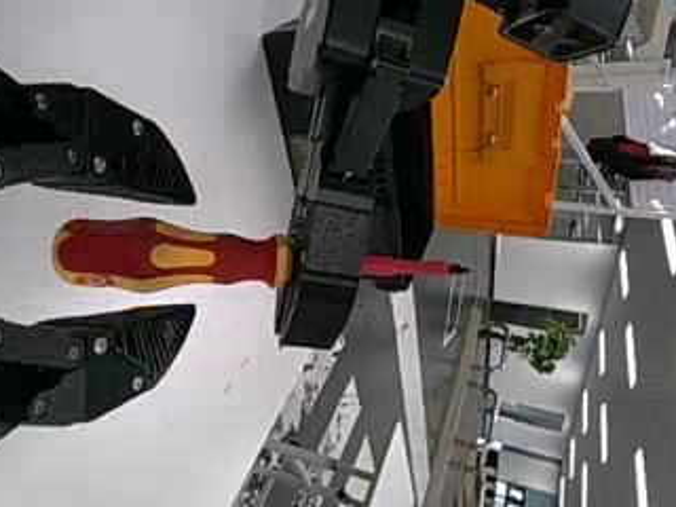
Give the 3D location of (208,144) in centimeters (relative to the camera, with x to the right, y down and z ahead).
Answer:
(-13.2, -11.0, 46.5)

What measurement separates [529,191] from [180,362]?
1.822 ft

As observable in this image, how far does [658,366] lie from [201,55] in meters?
7.350

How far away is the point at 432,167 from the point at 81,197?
0.489 meters

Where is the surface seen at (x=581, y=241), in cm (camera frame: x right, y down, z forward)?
(495.0, -23.4, 923.5)

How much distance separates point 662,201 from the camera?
1112 mm

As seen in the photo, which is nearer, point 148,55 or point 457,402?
point 148,55

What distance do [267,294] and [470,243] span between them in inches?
294.74

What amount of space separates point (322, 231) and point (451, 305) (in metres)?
6.637

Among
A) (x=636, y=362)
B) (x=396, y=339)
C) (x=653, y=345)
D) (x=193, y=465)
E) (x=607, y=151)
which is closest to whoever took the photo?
(x=193, y=465)

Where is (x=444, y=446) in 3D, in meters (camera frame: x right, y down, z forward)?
(1.554, 2.821, 6.663)

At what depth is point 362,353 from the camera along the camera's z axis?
330.8cm

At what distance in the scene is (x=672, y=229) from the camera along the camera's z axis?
20.593ft

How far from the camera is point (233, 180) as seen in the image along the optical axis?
50.7 cm

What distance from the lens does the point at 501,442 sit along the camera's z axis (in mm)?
12812

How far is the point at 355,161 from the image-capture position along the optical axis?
264 millimetres

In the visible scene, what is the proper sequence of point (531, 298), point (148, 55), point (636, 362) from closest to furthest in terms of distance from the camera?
point (148, 55), point (636, 362), point (531, 298)

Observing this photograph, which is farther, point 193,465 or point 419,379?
point 419,379

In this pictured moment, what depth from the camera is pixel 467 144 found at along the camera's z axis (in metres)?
0.708

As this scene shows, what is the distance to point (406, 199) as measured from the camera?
75.3cm

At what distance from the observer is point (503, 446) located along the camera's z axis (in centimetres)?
1289.9

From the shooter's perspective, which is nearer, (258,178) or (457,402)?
(258,178)

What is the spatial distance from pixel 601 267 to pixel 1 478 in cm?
1065.7
